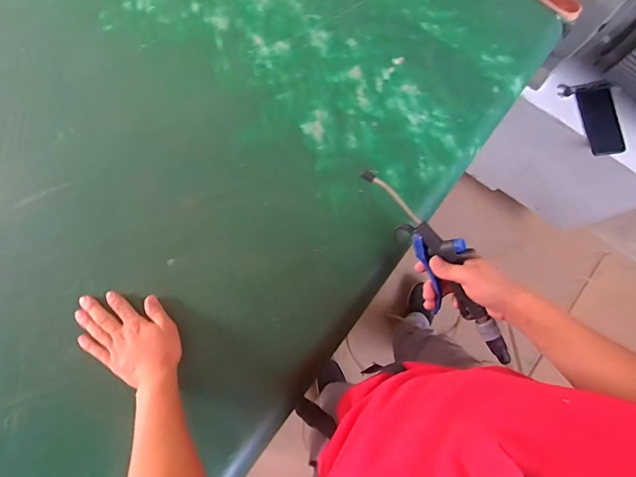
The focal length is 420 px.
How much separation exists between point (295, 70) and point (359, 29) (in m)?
0.138

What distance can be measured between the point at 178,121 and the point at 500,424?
61.4 centimetres

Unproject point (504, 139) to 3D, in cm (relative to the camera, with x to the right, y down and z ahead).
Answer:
(59.1, -31.1, 131.9)

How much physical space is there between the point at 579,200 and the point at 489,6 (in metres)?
0.828

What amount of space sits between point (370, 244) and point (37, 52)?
63.9 centimetres

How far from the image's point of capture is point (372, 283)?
64.8 centimetres

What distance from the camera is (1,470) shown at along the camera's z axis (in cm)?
57.4

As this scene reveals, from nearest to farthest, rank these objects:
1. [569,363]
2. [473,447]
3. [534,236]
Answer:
[473,447] → [569,363] → [534,236]

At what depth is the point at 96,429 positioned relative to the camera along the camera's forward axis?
0.594 meters

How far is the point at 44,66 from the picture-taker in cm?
69.2

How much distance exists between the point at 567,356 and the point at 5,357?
2.461ft

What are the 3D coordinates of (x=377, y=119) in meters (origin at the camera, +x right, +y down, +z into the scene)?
(0.101, -0.201, 0.705)

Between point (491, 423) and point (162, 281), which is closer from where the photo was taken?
point (491, 423)

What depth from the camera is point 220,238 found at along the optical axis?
2.126 ft

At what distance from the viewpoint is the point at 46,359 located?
0.601m

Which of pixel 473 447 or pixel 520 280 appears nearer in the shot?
pixel 473 447

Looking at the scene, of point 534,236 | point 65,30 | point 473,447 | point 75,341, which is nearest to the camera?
point 473,447

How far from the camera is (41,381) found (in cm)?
59.6

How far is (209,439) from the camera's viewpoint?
60.8 centimetres

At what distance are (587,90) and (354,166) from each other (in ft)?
2.913

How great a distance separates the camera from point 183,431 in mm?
478

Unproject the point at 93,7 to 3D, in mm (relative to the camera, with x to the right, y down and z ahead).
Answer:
(-393, -405, 732)
